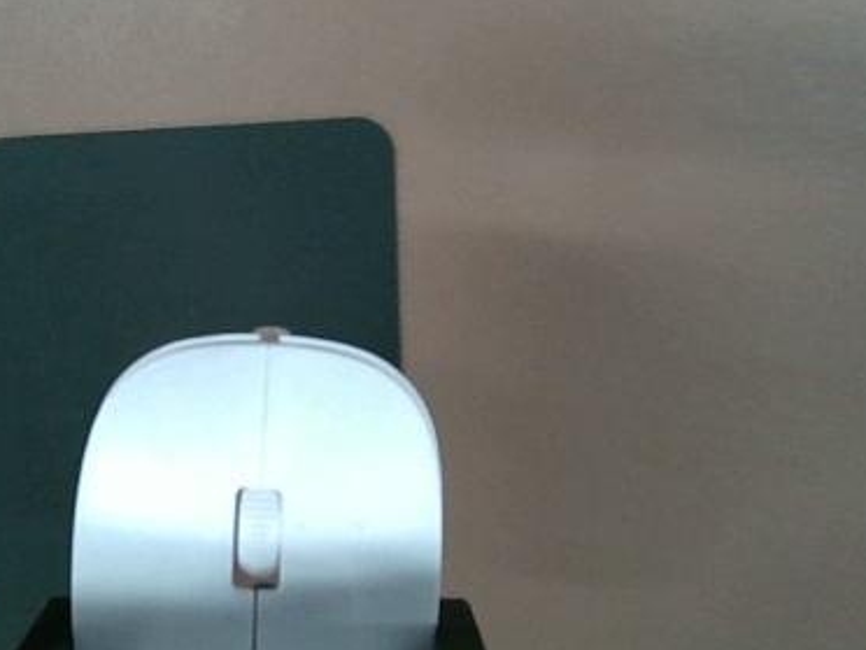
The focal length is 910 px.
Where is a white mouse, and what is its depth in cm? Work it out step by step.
Location: (254, 530)
Endpoints: (73, 605), (436, 605)
Apparent size = 436 − 73 = 363 px
True size ≈ 5.5 cm
Distance = focal length × true size ÷ apparent size = 910 × 5.5 ÷ 363 = 13.8 cm
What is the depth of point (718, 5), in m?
0.25
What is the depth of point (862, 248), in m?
0.26
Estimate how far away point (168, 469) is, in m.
0.13
